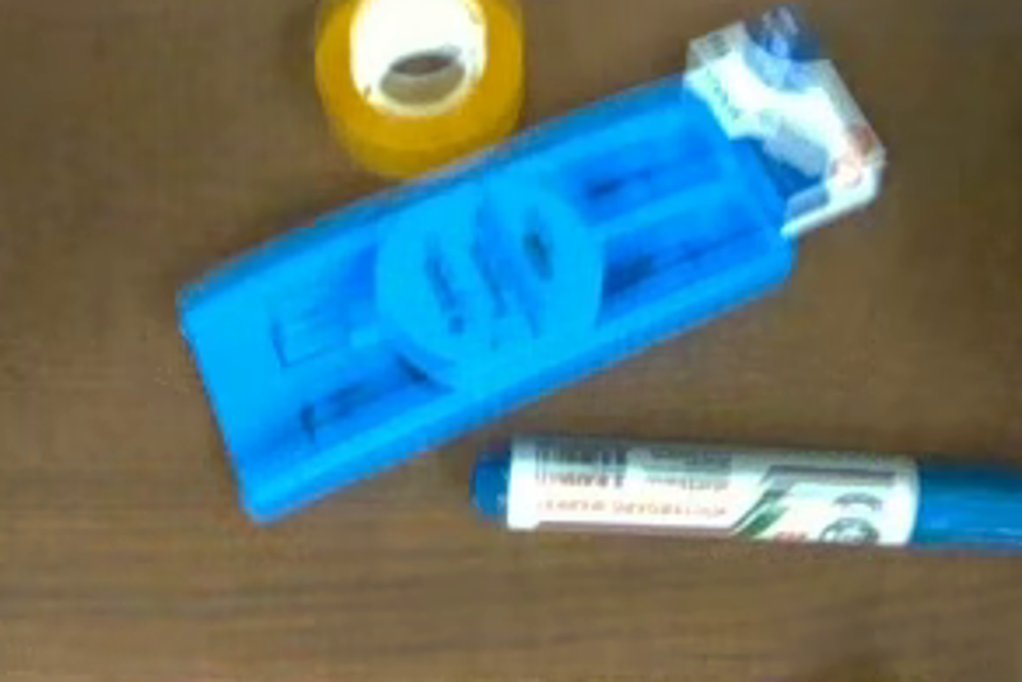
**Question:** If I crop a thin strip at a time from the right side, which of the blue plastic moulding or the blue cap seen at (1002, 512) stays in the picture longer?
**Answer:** The blue plastic moulding.

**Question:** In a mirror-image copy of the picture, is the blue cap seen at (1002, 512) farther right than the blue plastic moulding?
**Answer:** No.

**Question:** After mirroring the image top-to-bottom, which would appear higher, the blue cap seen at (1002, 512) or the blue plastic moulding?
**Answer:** The blue cap.

